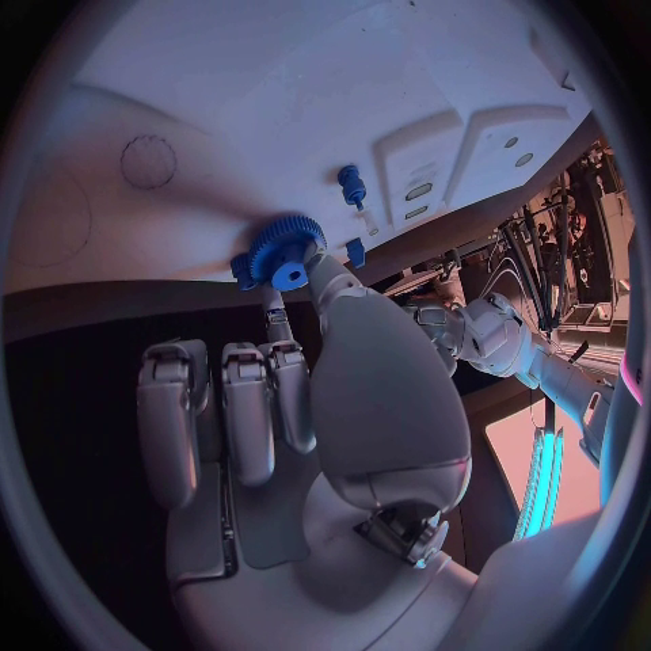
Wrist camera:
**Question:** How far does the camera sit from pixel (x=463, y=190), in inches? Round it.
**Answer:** About 5 inches

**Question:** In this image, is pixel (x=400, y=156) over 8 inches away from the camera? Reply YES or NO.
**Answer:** NO

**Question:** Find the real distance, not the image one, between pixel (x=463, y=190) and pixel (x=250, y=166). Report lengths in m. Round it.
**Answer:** About 0.18 meters

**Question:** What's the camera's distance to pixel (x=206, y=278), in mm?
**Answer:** About 143 millimeters

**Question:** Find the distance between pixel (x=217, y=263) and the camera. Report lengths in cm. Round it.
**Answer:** About 13 centimeters

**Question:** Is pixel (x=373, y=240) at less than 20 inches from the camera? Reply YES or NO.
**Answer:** YES

